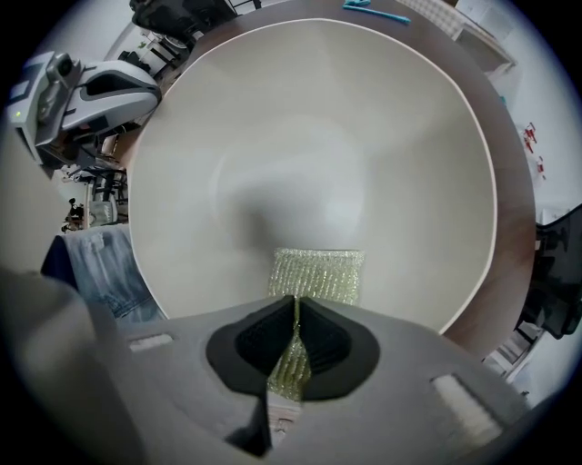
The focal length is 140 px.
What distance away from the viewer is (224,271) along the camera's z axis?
0.486ft

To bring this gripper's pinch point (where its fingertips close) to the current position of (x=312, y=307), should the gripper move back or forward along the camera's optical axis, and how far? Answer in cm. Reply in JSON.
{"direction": "back", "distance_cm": 2.2}

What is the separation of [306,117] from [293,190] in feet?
0.297

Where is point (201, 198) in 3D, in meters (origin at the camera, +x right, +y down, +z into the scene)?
(-0.112, -0.037, 0.148)

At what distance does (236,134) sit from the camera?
147 millimetres

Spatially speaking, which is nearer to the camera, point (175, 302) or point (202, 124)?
point (202, 124)

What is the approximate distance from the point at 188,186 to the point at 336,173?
0.176 m

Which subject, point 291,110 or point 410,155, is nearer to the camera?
point 410,155

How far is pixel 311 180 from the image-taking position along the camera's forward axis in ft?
0.475

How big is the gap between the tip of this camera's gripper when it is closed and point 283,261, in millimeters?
29

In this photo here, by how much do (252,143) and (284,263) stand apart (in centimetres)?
14.6

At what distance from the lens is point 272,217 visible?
0.152m

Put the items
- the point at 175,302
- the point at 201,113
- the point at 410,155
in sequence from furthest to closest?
the point at 175,302, the point at 201,113, the point at 410,155

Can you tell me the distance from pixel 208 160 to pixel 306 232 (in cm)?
14.9

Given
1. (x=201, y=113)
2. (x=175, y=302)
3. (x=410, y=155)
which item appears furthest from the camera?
(x=175, y=302)

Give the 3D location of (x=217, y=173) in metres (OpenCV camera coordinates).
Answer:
(-0.092, -0.068, 0.149)

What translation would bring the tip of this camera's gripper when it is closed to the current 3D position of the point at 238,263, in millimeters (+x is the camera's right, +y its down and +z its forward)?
(-55, -13, 43)

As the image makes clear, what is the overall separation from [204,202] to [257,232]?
7.7cm

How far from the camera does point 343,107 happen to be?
0.384 feet

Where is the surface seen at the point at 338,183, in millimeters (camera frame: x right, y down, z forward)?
(48, -48, 138)

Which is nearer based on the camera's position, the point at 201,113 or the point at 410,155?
the point at 410,155

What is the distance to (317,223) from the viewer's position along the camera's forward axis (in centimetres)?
14.5

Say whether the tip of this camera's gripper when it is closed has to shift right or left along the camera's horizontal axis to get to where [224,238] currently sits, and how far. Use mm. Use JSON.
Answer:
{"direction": "left", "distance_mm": 75}

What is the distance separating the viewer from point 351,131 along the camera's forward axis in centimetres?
12.7

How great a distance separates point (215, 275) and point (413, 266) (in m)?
0.207

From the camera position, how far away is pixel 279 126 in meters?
0.145

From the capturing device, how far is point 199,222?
14.9cm
